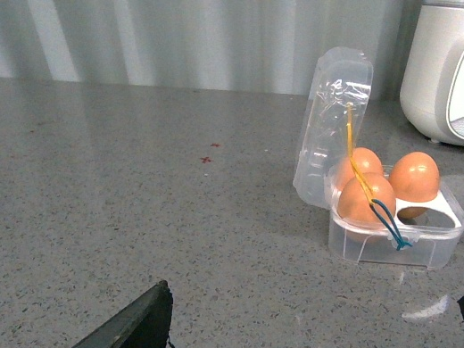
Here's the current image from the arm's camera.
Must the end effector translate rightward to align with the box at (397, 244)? Yes.
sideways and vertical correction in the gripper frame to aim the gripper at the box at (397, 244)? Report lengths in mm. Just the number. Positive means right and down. (70, 71)
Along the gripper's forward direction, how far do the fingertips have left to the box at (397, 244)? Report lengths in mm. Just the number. 130
